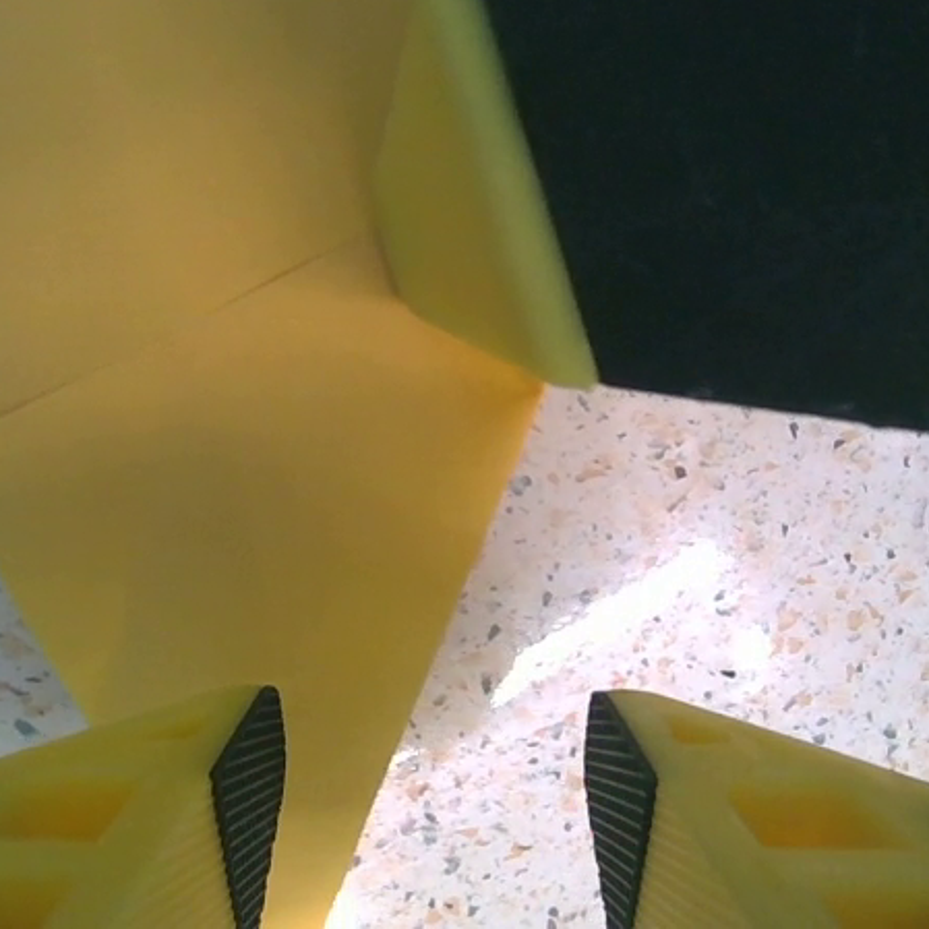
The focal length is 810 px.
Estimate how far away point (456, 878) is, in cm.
12.8
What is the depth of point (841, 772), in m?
0.069
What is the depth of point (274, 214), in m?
0.118
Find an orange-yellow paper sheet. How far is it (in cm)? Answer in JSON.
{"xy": [251, 503], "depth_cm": 11.9}
